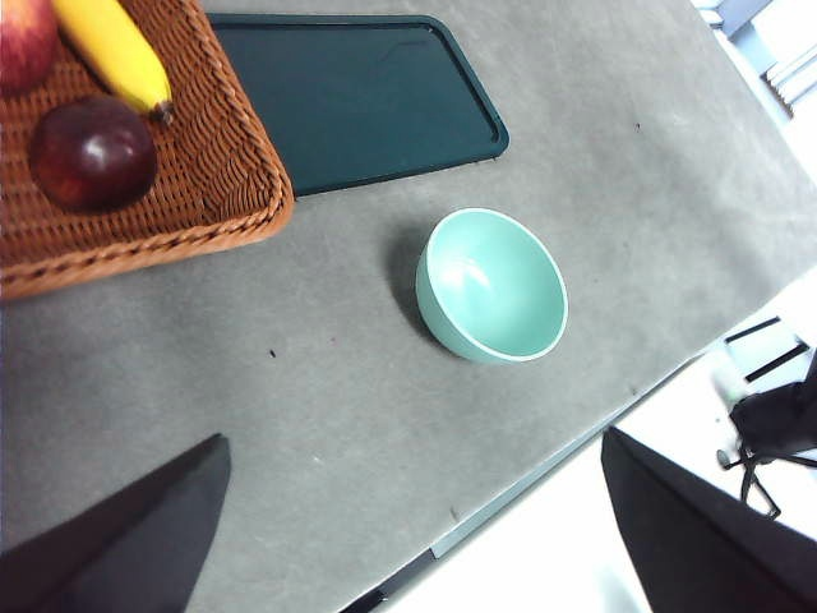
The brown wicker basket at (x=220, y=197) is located 0.297 metres from the end effector's fingertips.
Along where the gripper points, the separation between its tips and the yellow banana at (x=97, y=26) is 0.278 metres.
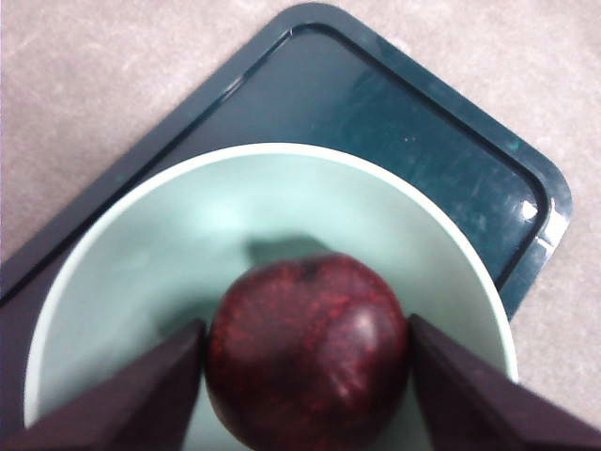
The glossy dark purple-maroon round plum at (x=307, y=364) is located 0.027 metres from the end effector's fingertips.
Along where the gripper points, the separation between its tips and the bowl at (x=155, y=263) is 0.021 metres.
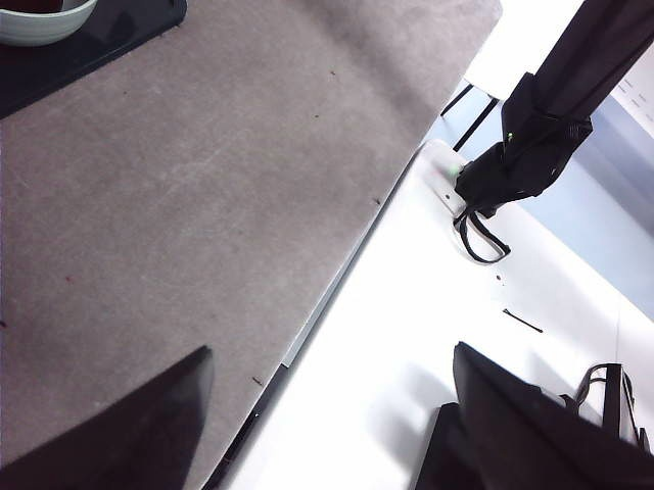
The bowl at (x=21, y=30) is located 0.319 metres from the end effector's fingertips.
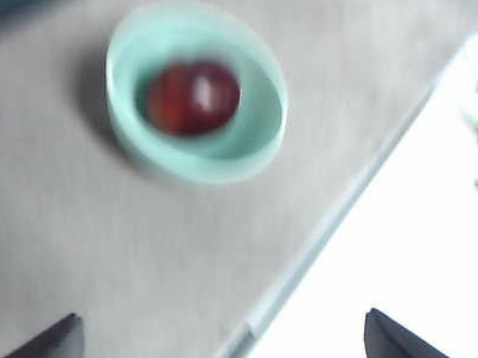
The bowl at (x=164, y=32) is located 0.297 metres from the end effector's fingertips.
